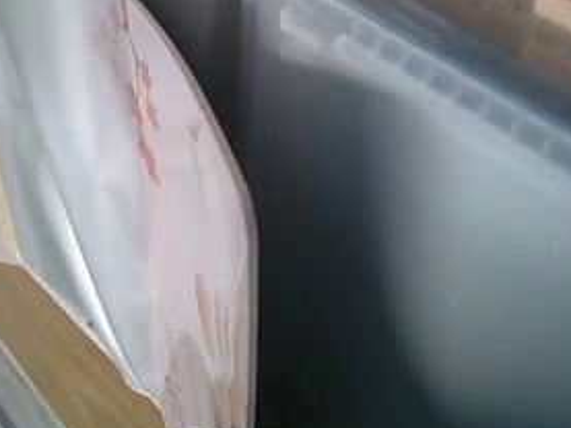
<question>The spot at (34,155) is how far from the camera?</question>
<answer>Estimated at 12.9 cm.</answer>
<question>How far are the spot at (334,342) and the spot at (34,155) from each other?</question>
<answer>About 6.7 cm, straight-line.</answer>
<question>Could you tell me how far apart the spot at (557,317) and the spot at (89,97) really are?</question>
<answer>Estimated: 6.7 cm.</answer>
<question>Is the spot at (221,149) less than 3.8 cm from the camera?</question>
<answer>No</answer>
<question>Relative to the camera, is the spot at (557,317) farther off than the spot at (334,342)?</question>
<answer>No</answer>
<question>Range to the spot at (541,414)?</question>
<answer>6.8 cm.</answer>
